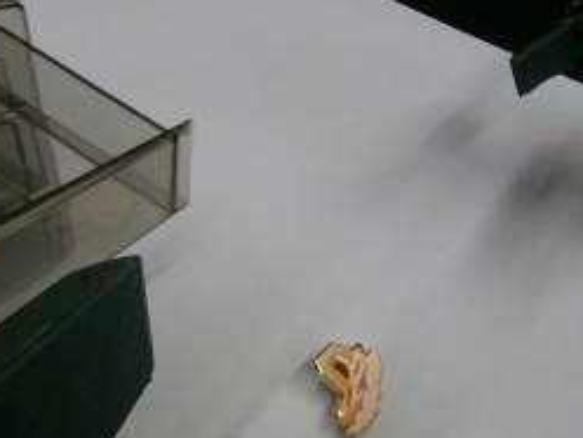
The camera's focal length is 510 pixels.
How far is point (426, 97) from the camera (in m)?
0.385
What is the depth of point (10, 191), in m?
0.166
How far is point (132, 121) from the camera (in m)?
0.130
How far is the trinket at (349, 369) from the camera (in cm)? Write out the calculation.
Physical span ≈ 3.0 cm
Edges: (339, 343), (370, 420)
Apparent span = √((370 - 339)² + (420 - 343)²) = 83 px
Depth = focal length × physical span / apparent span = 510 × 3.0 / 83 = 18.4 cm
